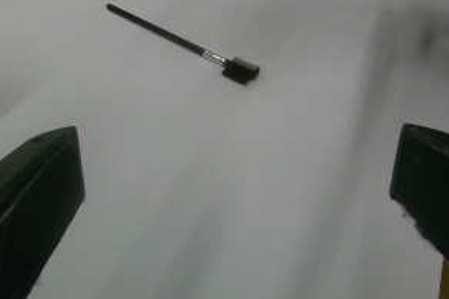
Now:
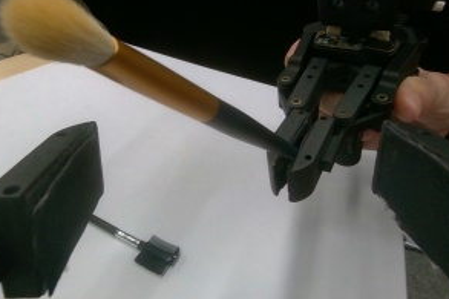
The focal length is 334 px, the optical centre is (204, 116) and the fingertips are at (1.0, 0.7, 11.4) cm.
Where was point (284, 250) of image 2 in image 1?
[355, 78]
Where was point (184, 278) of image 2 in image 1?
[265, 91]
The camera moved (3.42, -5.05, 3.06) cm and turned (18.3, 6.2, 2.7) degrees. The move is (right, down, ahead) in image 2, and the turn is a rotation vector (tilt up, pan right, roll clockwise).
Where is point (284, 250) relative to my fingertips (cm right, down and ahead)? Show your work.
Same point in image 1: (355, 78)
Lens distortion: small
With the camera's turn undone = (355, 78) rotated by (-18.3, -6.2, -2.7) degrees = (315, 179)
Shift in y = 179 - 250 = -71 px
Pixels from centre = 179 - 116 = 63 px
Depth = (focal length × move down - pixels from centre × move ahead) / shift = (334 × (-5.05) - 63 × 3.06) / (-71) = (-1686.7 - 192.78) / (-71) = -1879.48 / (-71) = 26.5 cm
Right of the camera = (x - centre x) × depth / focal length = (284 - 204) × 26.5 / 334 = 6.3 cm
Down from the camera = (y - centre y) × depth / focal length = (250 - 116) × 26.5 / 334 = 10.6 cm
From the fingertips = (right, down, depth) - fingertips = (6.3, 10.6, 26.5) - (1.0, 0.7, 11.4) = (5.3, 9.9, 15.1) cm
If I closed now, would that point be between the fingertips? no
